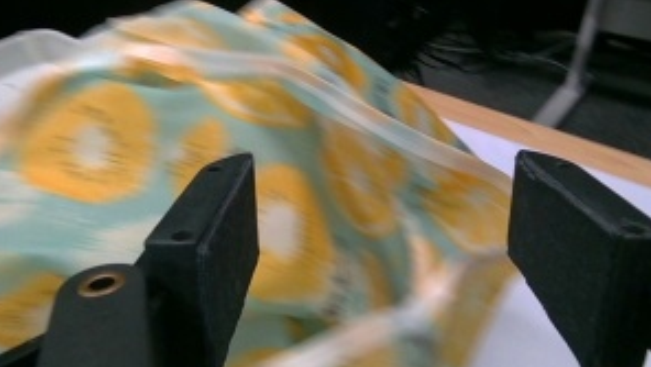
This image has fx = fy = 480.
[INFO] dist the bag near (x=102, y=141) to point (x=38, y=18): 52 inches.
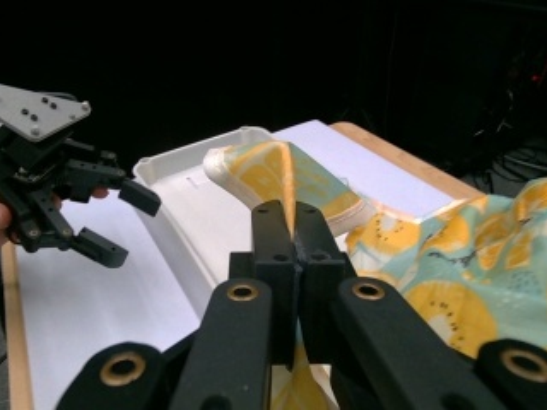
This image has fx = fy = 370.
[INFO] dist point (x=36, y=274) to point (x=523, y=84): 79 inches.
